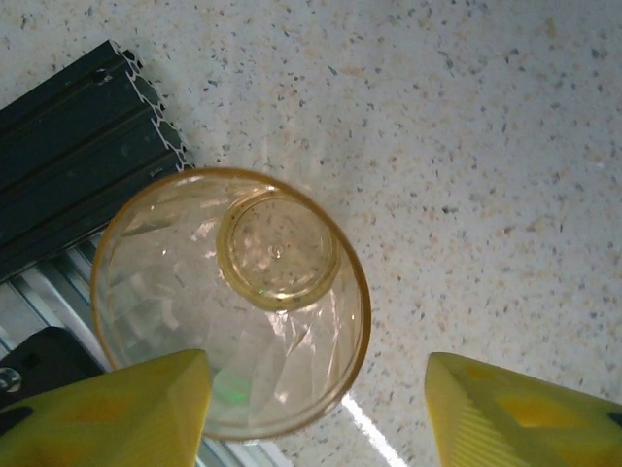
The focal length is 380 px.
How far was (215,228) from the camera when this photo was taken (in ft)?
0.545

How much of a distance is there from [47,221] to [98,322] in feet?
0.304

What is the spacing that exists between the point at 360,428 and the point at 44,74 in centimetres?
22.1

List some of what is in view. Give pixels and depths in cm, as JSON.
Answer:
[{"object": "amber cup", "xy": [229, 302], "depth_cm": 17.6}]

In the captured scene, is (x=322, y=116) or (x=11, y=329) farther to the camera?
(x=11, y=329)

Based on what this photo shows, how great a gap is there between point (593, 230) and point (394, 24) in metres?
0.117

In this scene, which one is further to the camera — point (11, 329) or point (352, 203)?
point (11, 329)

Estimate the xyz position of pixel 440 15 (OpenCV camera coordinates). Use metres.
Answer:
(0.051, -0.085, 0.147)

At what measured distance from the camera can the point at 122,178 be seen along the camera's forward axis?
0.155 meters

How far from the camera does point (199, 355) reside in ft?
0.281

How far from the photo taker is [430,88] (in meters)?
0.152

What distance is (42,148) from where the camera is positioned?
154 mm

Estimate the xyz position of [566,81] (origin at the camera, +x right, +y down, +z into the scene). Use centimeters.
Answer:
(9.9, -5.9, 14.6)

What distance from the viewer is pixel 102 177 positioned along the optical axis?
0.508 ft

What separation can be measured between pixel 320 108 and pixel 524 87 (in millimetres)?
81

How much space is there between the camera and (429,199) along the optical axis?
6.31 inches

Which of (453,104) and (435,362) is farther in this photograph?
(453,104)

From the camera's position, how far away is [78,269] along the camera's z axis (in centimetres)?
18.5
